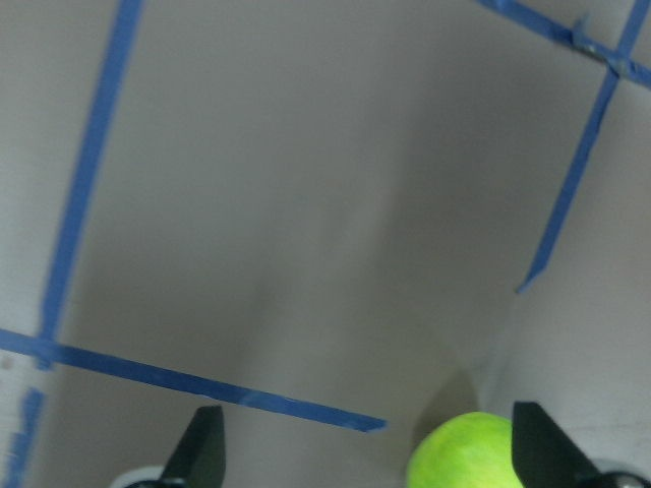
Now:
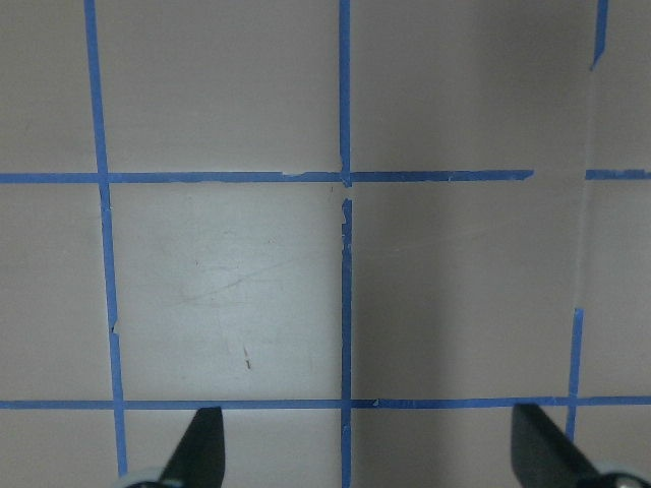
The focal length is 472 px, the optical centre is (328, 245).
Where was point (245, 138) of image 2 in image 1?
out of view
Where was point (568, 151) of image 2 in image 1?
[442, 404]
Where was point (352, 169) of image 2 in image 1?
[57, 337]
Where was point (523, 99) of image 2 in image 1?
[401, 304]
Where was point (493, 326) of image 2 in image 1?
out of view
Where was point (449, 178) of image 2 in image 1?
[239, 398]
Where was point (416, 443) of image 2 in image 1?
out of view
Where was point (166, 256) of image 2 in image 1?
out of view
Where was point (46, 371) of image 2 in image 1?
out of view
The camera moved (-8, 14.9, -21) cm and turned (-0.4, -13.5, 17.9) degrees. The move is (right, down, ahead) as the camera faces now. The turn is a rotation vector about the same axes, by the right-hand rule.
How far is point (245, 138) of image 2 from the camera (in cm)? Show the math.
Same point in image 1: out of view, so can't triangulate
Depth: about 46.1 cm
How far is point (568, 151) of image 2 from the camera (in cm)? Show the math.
Same point in image 1: (442, 404)
Lens distortion: small
Without the rotation = (442, 404) rotated by (0.4, 13.5, -17.9) degrees = (617, 351)
Parallax in y = 351 - 151 = 200 px
Pixels from centre = 351 - 245 = 106 px
Depth = (focal length * move down - pixels from centre * move ahead) / parallax = (472 * 14.9 - 106 * (-21)) / 200 = (7032.8 - (-2226)) / 200 = 9258.8 / 200 = 46.3 cm
